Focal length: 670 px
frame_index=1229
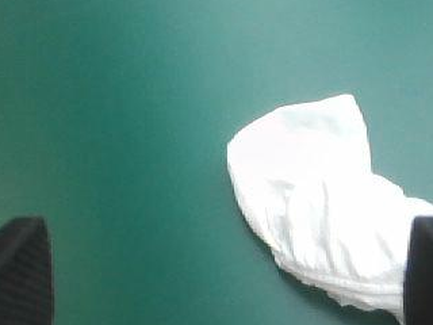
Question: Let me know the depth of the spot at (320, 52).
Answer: approx. 53.0 cm

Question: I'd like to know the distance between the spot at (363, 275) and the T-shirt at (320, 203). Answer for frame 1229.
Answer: approx. 5.8 cm

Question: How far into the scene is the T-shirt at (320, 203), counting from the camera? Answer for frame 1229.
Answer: approx. 46.9 cm

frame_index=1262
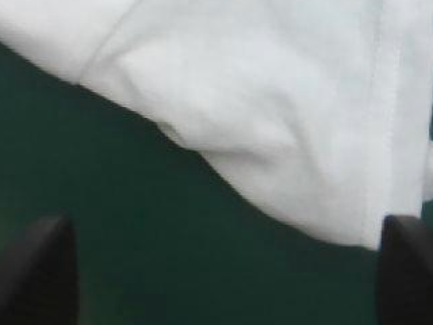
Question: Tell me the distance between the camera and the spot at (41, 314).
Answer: approx. 10.3 cm

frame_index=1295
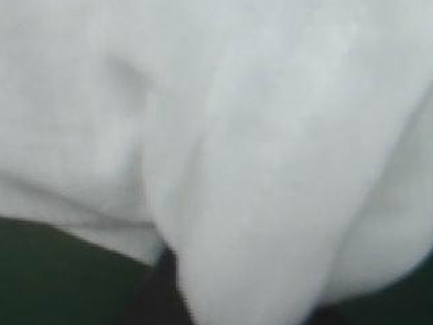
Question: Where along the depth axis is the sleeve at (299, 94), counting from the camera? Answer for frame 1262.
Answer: approx. 21.1 cm

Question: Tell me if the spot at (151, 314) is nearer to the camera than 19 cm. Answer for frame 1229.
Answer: no

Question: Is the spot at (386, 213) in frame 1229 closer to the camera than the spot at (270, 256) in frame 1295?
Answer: no

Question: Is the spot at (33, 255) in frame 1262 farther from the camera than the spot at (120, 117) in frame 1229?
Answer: no

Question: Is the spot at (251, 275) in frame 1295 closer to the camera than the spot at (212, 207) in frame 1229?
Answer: yes

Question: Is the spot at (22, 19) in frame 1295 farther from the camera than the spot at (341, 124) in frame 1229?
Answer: no

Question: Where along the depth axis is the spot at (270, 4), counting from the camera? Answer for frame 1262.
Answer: approx. 21.5 cm

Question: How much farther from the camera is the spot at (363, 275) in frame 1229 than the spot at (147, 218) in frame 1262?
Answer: 19.8 cm

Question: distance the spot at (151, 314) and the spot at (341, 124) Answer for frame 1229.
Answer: approx. 19.0 cm

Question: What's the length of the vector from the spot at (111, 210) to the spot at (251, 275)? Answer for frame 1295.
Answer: approx. 2.7 cm

